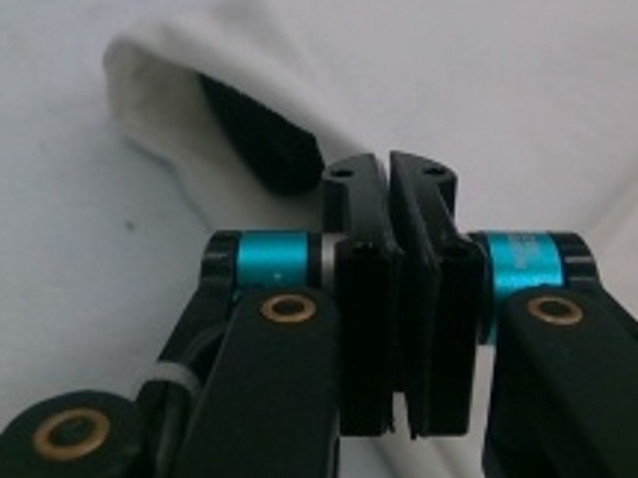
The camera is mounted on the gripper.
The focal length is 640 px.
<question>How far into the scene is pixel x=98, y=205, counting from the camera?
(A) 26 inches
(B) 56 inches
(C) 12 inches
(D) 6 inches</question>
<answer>(D)</answer>
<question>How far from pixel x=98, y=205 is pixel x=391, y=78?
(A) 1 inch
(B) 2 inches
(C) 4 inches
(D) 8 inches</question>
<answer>(C)</answer>
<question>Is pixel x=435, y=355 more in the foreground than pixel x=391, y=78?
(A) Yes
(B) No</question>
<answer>(A)</answer>
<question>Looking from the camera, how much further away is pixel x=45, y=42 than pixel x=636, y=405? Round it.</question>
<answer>4 inches.</answer>
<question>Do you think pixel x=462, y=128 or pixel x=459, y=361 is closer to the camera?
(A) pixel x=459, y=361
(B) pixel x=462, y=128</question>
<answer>(A)</answer>
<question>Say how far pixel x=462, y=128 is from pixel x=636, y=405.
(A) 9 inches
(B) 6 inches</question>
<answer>(B)</answer>
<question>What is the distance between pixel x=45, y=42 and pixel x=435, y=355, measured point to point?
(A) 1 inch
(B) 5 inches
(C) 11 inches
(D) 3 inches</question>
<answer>(B)</answer>
